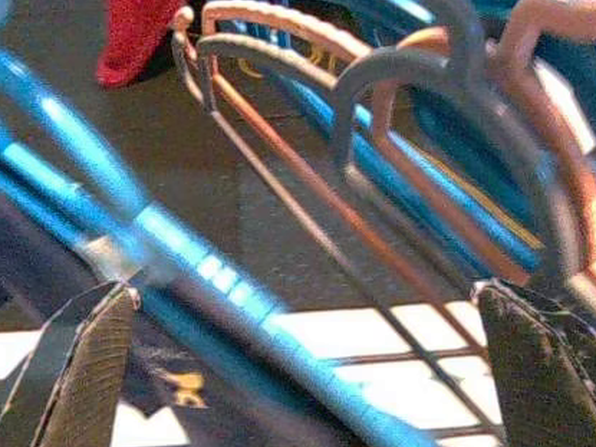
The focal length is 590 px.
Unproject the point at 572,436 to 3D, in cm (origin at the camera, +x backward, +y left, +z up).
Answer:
(-7.9, -3.7, -2.8)

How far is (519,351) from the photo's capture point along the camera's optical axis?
0.097 metres

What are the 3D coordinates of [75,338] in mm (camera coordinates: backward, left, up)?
(-85, 34, -17)

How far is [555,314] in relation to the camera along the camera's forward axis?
9.2cm

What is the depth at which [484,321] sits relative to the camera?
11.2 centimetres

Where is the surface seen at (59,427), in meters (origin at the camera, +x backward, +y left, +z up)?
(-0.073, 0.031, -0.027)

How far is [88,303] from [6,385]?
0.021 meters

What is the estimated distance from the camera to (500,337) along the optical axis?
0.105m

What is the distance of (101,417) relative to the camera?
90mm

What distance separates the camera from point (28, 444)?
0.224ft

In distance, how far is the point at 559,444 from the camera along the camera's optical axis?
0.270ft

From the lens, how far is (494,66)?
0.151 m

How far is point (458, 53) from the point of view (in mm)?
151
